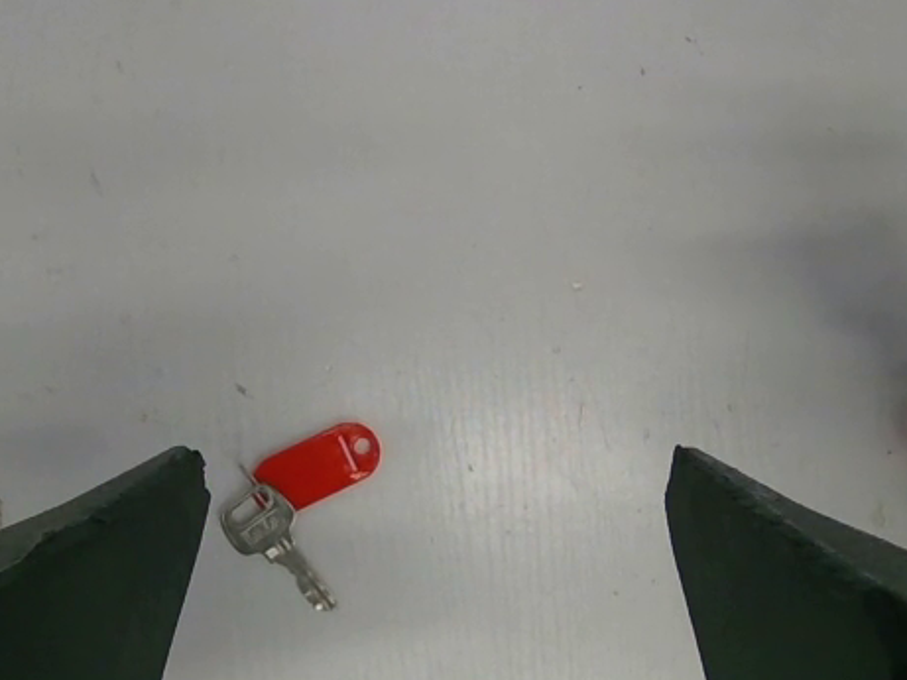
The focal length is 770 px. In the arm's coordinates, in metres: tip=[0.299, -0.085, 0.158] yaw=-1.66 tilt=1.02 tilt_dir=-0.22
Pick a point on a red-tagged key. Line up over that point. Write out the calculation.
Red-tagged key: at (333, 458)
Going straight down, the gripper lands at: (362, 463)
Error right in the image ≈ -0.010 m
Error up in the image ≈ 0.002 m
Image right, in the arm's axes = (cos(yaw), sin(yaw)) = (cos(-1.66), sin(-1.66)) = (-0.089, -0.996)
Image up, in the arm's axes = (-sin(yaw), cos(yaw)) = (0.996, -0.089)
Move = error right × image right + error up × image up = -0.010 × (-0.089, -0.996) + 0.002 × (0.996, -0.089) = (0.003, 0.010) m
Target = tip + move = (0.299, -0.085) + (0.003, 0.010) = (0.302, -0.075) m
Distance to move = √(0.003² + 0.010²) = 0.010 m
Lined up before moving (within 0.02 m)? 0.010 < 0.02, so yes
